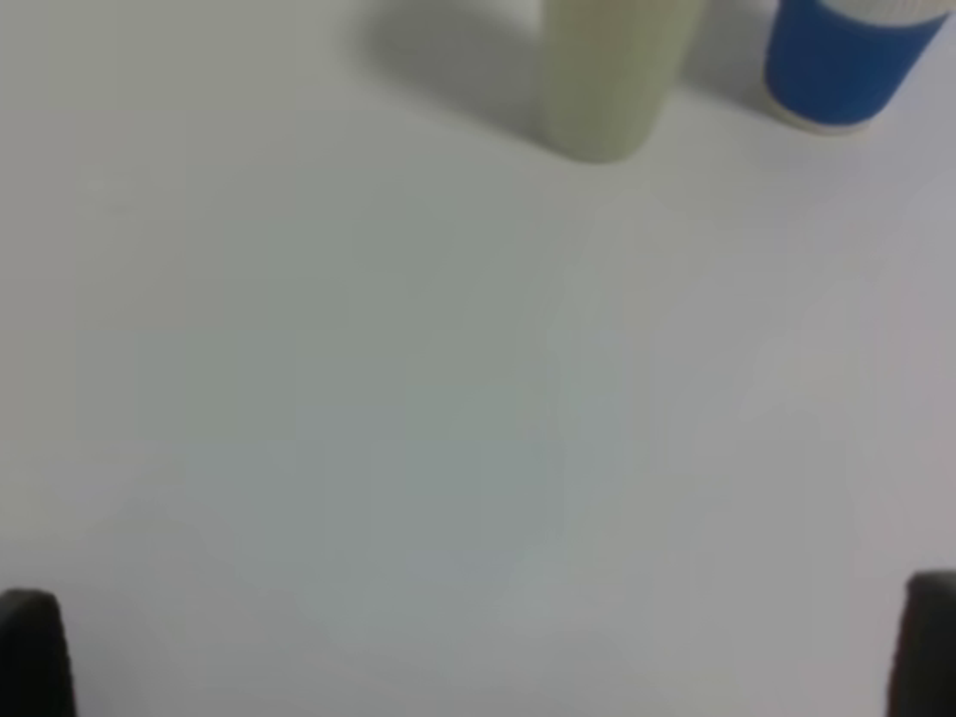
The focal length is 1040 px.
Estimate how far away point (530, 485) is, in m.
0.341
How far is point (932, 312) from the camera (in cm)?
39.0
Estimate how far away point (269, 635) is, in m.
0.308
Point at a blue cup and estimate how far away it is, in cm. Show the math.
Position in the image: (853, 62)
Endpoints: (766, 66), (913, 66)
Apparent span = 913 − 766 = 147 px
Physical span ≈ 5.6 cm
Depth = focal length × physical span ÷ apparent span = 1040 × 5.6 ÷ 147 = 39.6 cm
